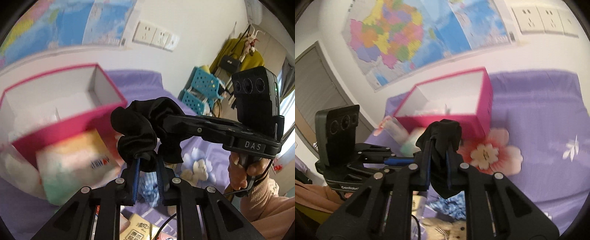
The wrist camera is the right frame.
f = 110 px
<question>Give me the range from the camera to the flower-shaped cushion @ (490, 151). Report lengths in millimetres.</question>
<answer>212 millimetres.</answer>
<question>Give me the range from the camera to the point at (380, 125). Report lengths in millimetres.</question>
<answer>603 millimetres.</answer>
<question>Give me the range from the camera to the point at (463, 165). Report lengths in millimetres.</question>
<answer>77 millimetres.</answer>
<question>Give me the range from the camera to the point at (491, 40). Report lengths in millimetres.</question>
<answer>261 millimetres.</answer>
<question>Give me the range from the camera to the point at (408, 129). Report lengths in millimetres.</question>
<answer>361 millimetres.</answer>
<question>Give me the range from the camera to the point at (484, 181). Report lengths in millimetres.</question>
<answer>62 millimetres.</answer>
